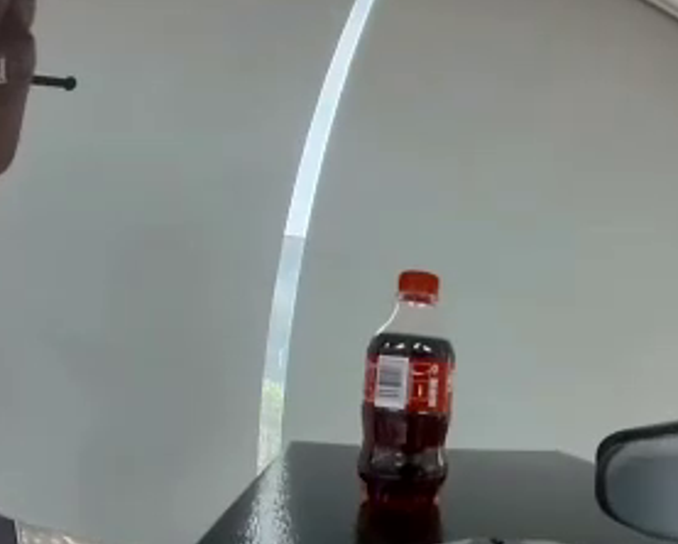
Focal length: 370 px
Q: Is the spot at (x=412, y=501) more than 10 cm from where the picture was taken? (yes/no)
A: yes
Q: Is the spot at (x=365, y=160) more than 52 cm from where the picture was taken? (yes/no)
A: yes
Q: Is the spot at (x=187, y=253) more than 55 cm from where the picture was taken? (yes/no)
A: yes
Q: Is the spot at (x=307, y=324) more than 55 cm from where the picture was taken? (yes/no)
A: yes
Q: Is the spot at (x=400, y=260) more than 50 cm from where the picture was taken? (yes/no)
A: yes
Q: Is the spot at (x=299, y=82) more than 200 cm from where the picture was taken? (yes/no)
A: no
